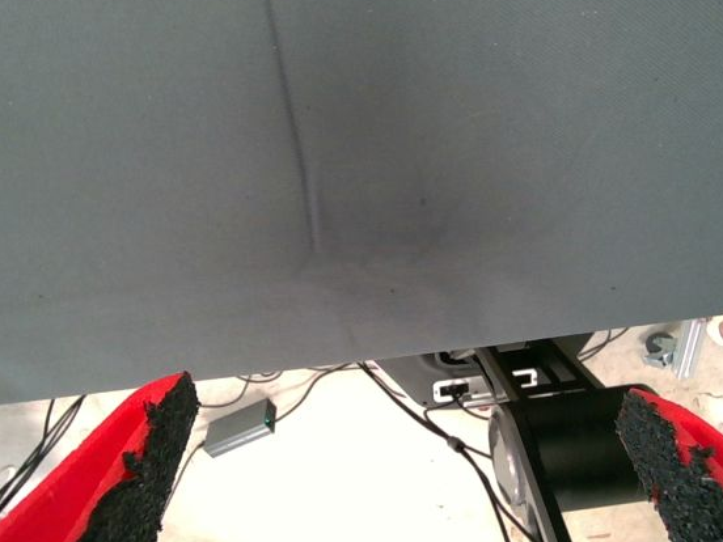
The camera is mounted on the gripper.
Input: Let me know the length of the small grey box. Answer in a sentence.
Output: It's 0.7 feet long.
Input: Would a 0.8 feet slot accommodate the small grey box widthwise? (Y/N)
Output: Y
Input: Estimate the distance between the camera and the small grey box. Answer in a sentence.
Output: It's roughly 4.7 feet from the lens.
